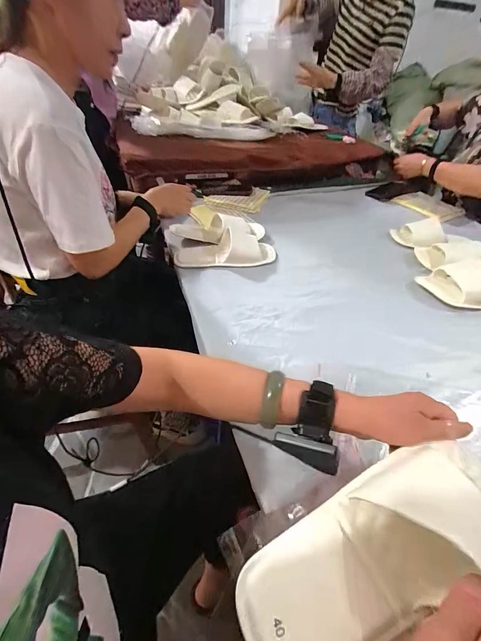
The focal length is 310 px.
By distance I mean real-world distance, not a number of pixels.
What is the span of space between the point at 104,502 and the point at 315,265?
635mm

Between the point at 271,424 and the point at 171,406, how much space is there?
11.8 cm

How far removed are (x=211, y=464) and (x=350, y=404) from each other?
1.074 ft

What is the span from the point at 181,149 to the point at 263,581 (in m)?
1.236

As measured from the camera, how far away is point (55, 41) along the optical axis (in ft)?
1.765

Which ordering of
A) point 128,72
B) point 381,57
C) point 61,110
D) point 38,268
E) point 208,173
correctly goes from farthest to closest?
point 128,72 → point 381,57 → point 208,173 → point 38,268 → point 61,110

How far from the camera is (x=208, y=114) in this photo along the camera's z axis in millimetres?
1260

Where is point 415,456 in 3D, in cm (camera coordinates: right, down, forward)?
(17.3, 13.5, 30.6)

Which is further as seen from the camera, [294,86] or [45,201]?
[294,86]

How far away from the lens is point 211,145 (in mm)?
1117

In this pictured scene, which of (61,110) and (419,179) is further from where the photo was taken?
(419,179)

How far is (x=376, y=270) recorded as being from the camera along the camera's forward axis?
0.754m

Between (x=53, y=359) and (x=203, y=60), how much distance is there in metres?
1.650

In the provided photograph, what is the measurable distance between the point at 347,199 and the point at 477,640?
1139mm

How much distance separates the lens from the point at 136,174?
1.017 meters

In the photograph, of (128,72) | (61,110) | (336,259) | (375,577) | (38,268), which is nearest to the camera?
(375,577)

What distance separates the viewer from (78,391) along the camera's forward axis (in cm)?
26.0

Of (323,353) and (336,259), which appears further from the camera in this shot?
(336,259)

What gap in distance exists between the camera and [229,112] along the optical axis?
4.033 feet

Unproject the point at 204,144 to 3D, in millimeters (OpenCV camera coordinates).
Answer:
(-135, -657, 1153)

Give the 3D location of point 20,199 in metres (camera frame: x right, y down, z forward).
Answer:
(-0.377, -0.207, 0.530)

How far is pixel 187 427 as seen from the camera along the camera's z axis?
1.106 metres

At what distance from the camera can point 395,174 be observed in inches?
50.31
